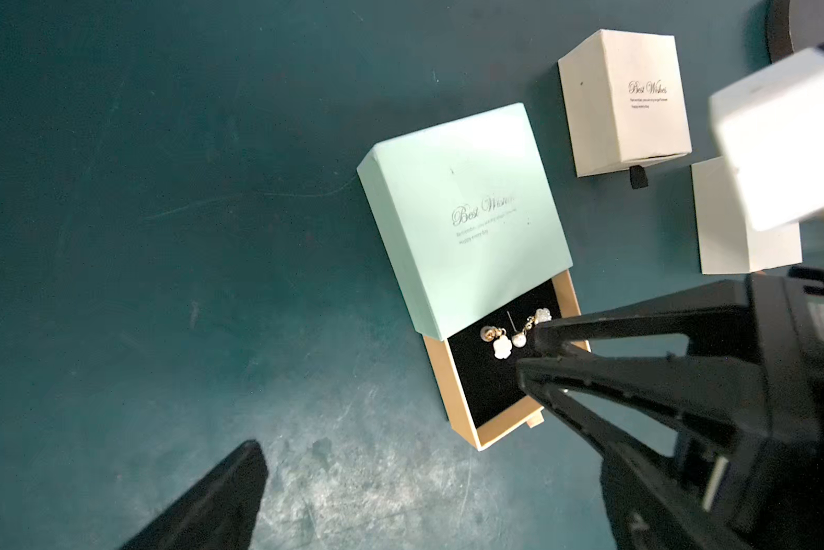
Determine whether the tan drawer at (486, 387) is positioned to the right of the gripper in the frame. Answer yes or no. Yes.
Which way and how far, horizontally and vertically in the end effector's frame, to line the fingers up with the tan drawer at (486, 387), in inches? right: 1.2, then down: 2.4
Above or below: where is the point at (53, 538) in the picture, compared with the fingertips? Below.
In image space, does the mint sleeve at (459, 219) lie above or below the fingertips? Above.
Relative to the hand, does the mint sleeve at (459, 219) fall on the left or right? right
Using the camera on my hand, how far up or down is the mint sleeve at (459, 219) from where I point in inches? up: 1.3
